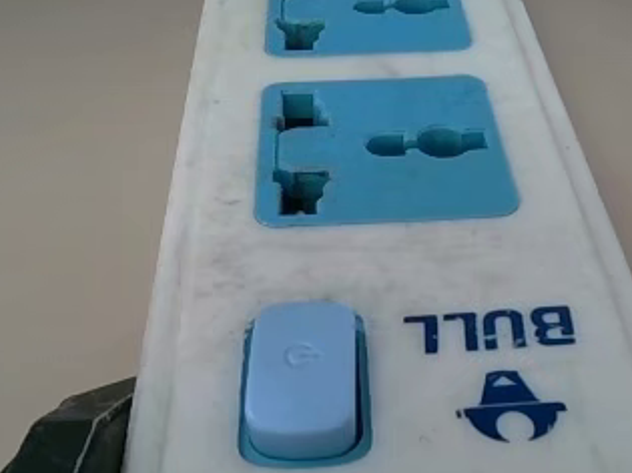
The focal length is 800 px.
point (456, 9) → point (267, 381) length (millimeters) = 86
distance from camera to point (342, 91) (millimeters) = 117
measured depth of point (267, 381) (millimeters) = 72
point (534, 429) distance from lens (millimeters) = 70
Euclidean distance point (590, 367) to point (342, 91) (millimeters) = 58
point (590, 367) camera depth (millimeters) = 75
